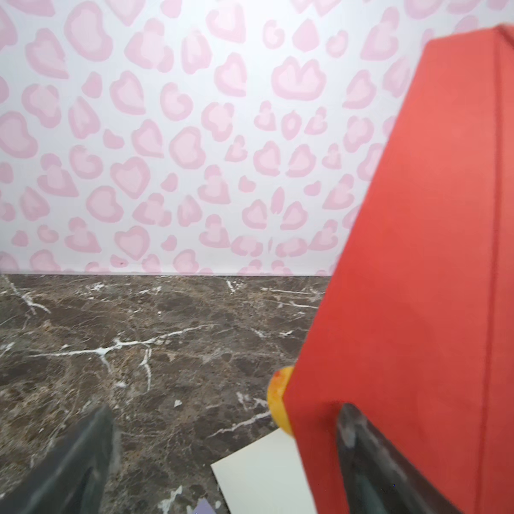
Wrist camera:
With respect to the gripper tips, the lateral displacement of the red envelope seen at (x=476, y=334) is 2.5 inches to the right.
The red envelope seen at (x=476, y=334) appears at a camera distance of 2.8 inches.
